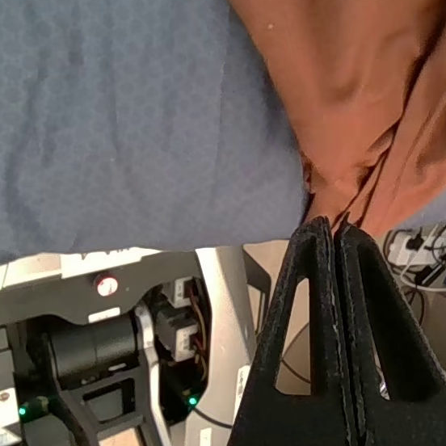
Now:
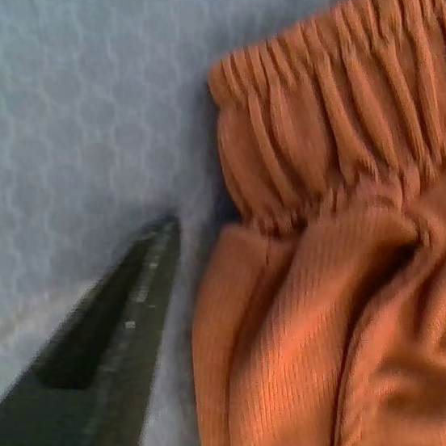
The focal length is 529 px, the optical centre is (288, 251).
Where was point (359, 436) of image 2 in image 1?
out of view
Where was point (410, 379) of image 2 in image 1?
out of view
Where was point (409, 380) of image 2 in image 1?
out of view
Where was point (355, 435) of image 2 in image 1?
out of view
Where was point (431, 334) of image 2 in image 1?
out of view
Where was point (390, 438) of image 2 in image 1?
out of view
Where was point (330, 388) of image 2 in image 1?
out of view
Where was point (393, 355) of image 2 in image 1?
out of view
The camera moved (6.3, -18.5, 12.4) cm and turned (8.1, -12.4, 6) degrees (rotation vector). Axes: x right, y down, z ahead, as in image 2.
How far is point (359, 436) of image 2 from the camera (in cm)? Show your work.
In image 1: out of view, so can't triangulate
Estimated depth ≈ 12.7 cm
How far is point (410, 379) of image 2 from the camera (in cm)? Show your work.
In image 1: out of view, so can't triangulate
Estimated depth ≈ 12.9 cm
